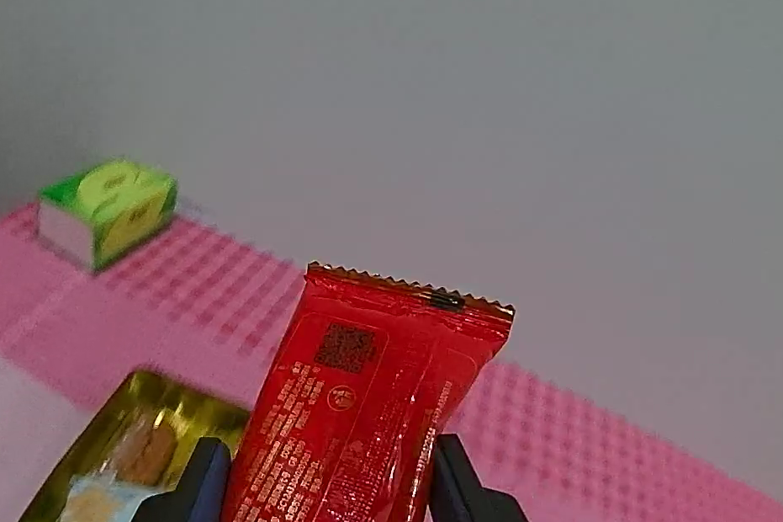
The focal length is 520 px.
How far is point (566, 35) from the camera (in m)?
0.376
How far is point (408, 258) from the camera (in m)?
0.553
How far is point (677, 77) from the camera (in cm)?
35.2
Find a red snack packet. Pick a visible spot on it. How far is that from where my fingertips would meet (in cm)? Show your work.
Where the fingertips would meet: pixel (332, 458), depth ≈ 12.9 cm
Red snack packet: pixel (348, 486), depth ≈ 10.9 cm
Ahead = object depth - fingertip depth = 10.9 - 12.9 = -2.0 cm
Right of the fingertips ≈ 0.3 cm
Down from the fingertips ≈ 0.1 cm
Straight-line distance = sqrt(ahead^2 + right^2 + down^2) = sqrt((-2.0)^2 + 0.3^2 + 0.1^2) = 2.0 cm
